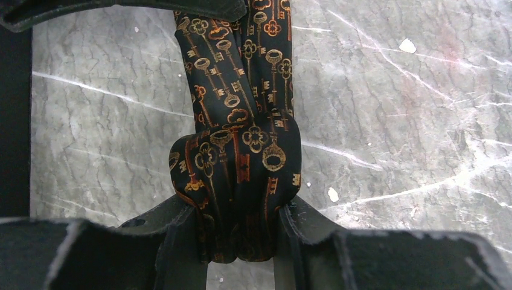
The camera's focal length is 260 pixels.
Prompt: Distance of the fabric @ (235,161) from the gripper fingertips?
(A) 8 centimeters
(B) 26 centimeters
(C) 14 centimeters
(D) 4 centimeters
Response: (D) 4 centimeters

